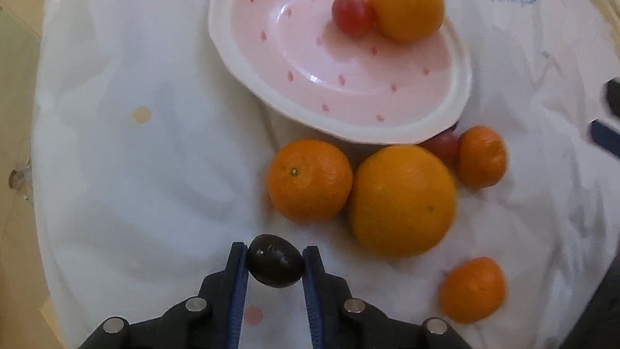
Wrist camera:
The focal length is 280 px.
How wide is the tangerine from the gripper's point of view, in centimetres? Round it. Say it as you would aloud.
Four centimetres.
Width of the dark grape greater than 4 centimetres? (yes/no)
No.
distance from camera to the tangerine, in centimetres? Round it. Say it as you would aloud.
Thirteen centimetres.
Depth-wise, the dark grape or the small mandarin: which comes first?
The dark grape.
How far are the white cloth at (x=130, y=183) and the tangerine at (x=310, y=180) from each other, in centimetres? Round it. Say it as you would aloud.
Nine centimetres.
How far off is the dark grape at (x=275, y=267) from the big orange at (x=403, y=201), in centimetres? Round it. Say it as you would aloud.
Seven centimetres.
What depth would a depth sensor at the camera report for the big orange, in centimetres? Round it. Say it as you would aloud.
Twelve centimetres.
